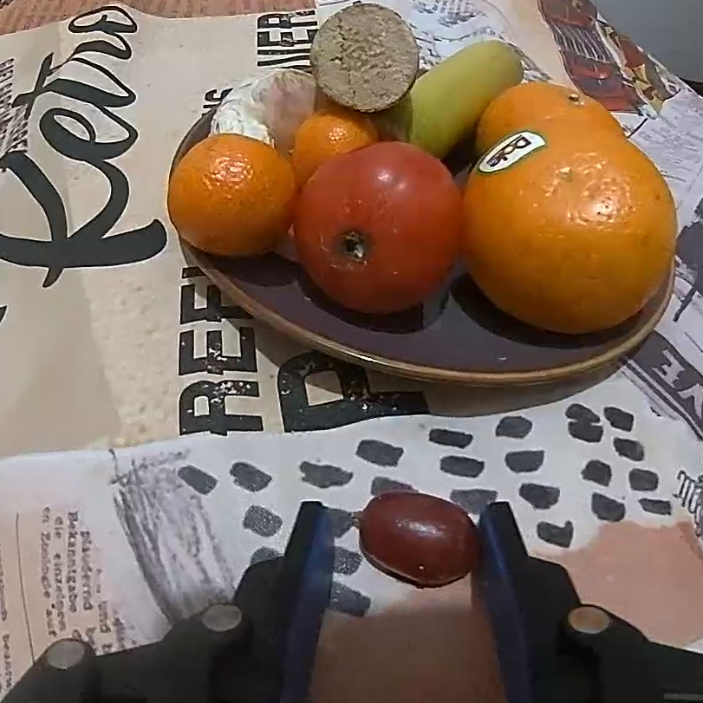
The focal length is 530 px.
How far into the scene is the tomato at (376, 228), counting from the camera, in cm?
It's 12.8 cm away.

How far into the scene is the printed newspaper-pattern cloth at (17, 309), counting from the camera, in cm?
It's 14.5 cm away.

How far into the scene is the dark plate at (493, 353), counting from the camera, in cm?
It's 15.1 cm away.

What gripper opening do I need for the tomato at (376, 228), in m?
0.047 m or so.

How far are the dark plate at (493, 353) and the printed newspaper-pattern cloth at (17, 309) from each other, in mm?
Around 159 mm.

